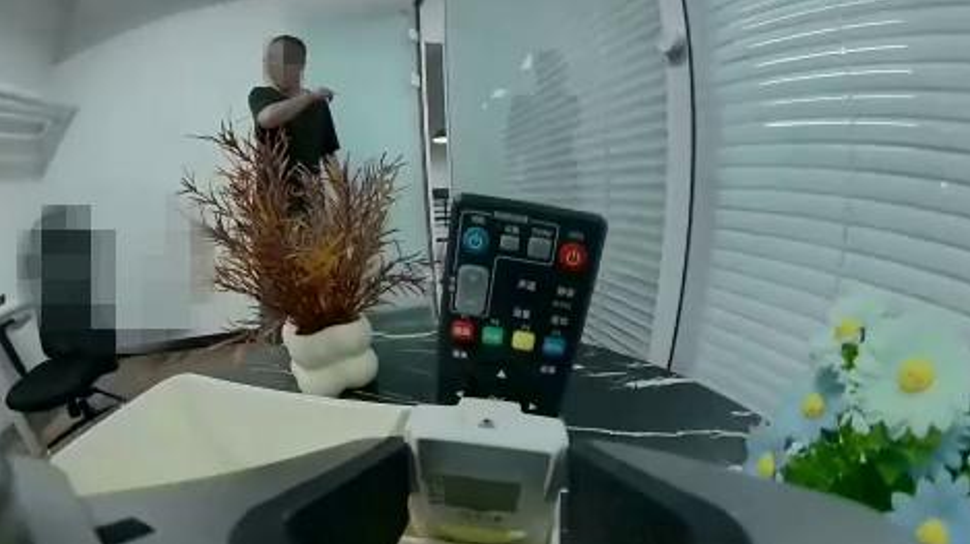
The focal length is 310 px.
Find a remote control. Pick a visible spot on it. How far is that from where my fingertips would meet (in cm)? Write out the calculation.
Where the fingertips would meet: at (466, 439), depth ≈ 10.7 cm
Remote control: at (522, 261), depth ≈ 9.5 cm
Ahead = object depth − fingertip depth = 9.5 − 10.7 = -1.2 cm
Right of the fingertips ≈ 1.8 cm
Down from the fingertips ≈ -6.2 cm
Distance = √(ahead² + right² + down²) = √((-1.2)² + 1.8² + (-6.2)²) = 6.6 cm
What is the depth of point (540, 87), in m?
0.55
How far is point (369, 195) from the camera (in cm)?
28.3
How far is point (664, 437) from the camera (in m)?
0.24
